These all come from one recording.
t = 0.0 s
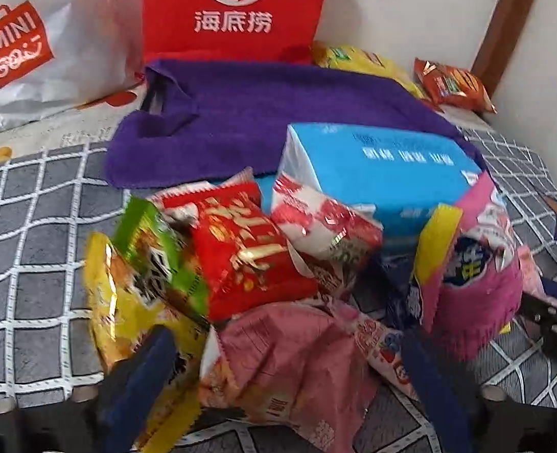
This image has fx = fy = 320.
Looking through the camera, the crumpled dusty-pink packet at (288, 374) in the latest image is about 0.10 meters away.
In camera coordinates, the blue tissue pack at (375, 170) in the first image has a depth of 0.18 meters.
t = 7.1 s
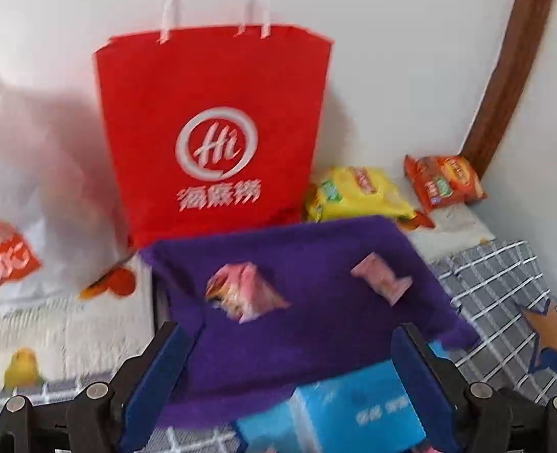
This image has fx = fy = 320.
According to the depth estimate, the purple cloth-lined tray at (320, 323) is 0.34 meters from the camera.
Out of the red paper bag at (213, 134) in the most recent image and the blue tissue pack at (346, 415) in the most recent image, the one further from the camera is the red paper bag.
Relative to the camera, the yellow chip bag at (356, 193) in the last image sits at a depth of 0.48 meters.
